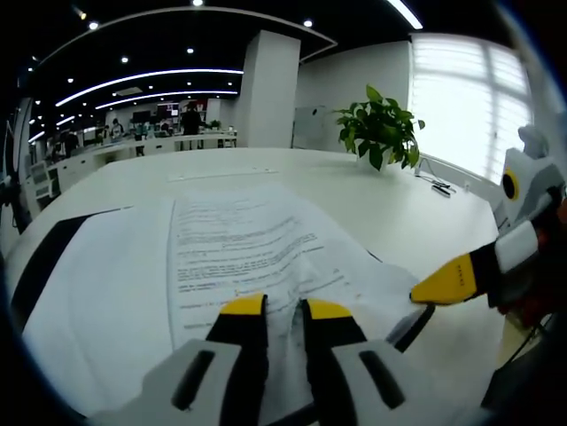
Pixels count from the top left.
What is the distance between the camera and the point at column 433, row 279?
Approx. 8.4 cm.

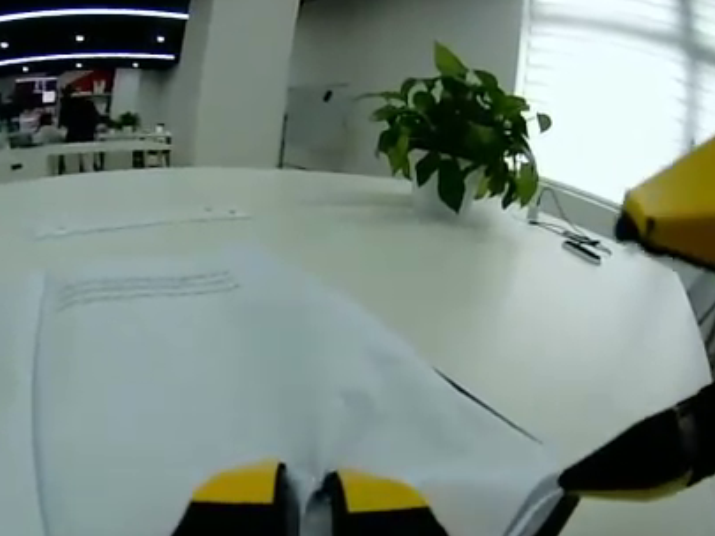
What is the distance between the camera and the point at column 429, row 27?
Approx. 250.0 cm.

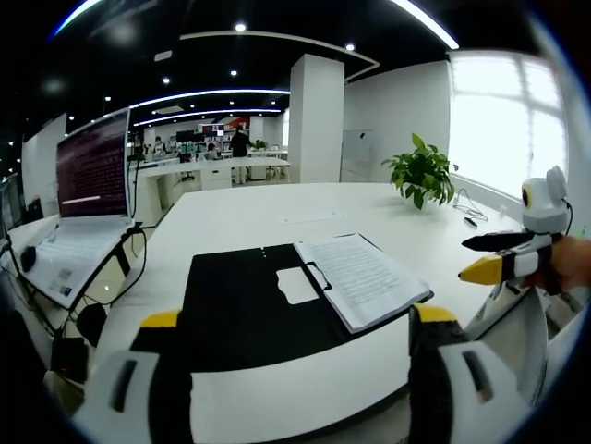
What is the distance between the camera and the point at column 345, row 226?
Approx. 65.6 cm.

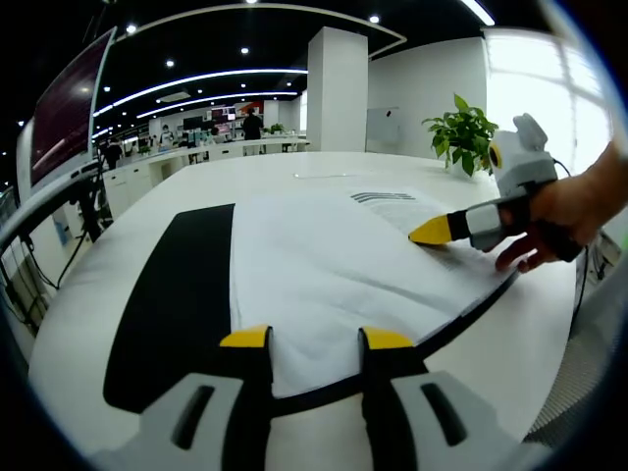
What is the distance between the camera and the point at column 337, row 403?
Approx. 8.2 cm.

